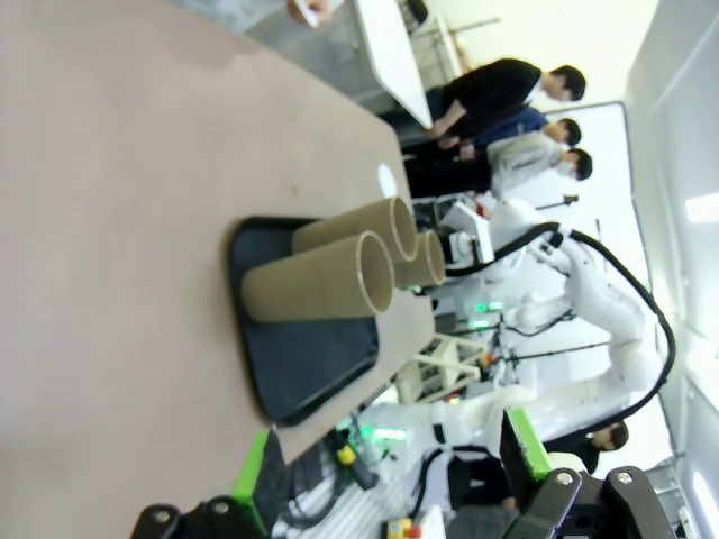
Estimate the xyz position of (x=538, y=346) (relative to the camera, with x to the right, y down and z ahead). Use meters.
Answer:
(1.378, 0.539, 2.939)

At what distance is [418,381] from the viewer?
2.44m

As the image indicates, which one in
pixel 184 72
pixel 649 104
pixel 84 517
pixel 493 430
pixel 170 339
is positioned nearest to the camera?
pixel 84 517

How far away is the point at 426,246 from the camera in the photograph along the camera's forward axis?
597 mm

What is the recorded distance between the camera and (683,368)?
3.03m

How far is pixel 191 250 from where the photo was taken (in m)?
0.40

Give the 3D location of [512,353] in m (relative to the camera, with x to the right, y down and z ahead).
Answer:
(1.163, 0.585, 2.953)

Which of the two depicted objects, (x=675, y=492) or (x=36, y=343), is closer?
(x=36, y=343)

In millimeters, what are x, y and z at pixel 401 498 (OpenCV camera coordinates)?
(121, 659, 1093)

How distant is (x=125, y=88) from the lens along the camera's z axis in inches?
12.99

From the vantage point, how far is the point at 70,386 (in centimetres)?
25.4

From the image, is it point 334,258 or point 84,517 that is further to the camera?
point 334,258

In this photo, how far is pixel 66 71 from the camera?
0.27 metres

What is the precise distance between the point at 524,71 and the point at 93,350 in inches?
83.23

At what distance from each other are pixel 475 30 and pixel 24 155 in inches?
159.62

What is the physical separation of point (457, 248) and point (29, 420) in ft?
2.33

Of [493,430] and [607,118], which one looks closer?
[493,430]

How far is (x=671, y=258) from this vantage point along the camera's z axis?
3.27 meters

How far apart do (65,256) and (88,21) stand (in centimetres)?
23.9

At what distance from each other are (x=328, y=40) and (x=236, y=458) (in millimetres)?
2811

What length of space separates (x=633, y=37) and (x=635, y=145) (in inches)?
43.44

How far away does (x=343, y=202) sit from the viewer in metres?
0.73

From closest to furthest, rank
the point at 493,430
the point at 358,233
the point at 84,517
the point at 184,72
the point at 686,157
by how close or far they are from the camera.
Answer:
the point at 84,517, the point at 184,72, the point at 358,233, the point at 493,430, the point at 686,157
